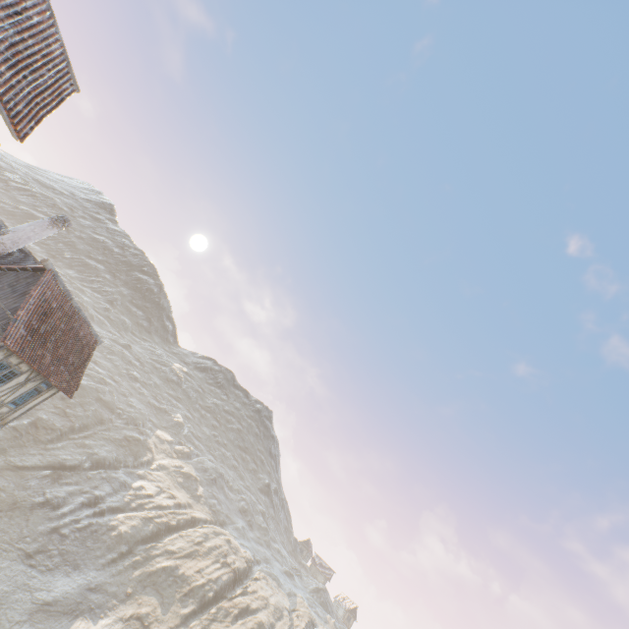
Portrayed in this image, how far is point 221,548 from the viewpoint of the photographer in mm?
41719

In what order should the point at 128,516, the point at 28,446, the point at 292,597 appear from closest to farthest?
1. the point at 28,446
2. the point at 128,516
3. the point at 292,597

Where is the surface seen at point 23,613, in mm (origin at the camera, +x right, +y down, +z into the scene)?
(-20124, 20667, 21719)

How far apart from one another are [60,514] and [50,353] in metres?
24.5

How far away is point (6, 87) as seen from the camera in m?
8.89

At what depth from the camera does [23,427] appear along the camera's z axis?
33.3m

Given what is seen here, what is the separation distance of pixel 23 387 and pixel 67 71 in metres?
14.1

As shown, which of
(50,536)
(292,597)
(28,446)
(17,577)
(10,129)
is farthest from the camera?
(292,597)

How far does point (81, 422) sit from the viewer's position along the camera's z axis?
41.8m

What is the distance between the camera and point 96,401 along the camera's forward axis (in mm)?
47781

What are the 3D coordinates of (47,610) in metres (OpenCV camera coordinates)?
(-19.47, 21.63, 22.95)

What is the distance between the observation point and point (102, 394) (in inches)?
1980

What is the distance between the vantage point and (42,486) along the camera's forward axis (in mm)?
30375

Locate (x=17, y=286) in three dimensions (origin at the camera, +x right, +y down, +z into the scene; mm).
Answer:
(-13094, -1234, 13852)

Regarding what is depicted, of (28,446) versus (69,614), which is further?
(28,446)

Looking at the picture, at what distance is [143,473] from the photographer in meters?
44.4

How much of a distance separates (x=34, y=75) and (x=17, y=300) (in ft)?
28.9

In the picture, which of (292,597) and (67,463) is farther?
(292,597)

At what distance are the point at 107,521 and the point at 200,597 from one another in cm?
1243

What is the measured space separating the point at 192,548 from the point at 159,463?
1644 centimetres

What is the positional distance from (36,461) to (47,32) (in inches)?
1501

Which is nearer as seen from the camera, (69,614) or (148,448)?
(69,614)

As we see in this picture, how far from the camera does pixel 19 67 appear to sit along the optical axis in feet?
30.3
